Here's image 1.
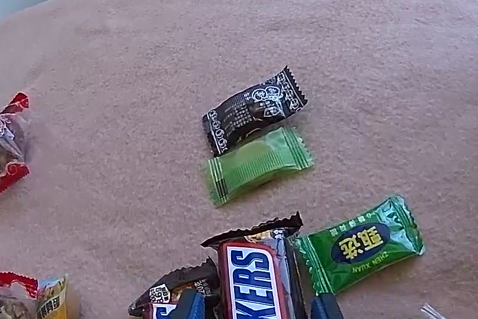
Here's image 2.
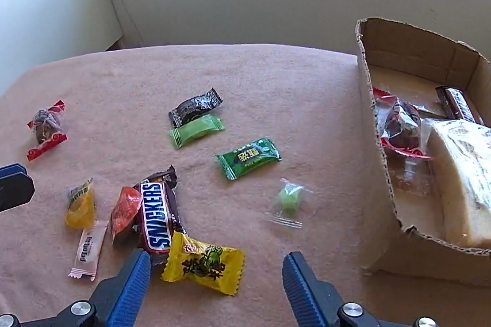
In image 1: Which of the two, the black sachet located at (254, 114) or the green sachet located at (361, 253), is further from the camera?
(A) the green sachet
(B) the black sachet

B

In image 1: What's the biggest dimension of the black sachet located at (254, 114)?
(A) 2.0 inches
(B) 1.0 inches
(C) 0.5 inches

A

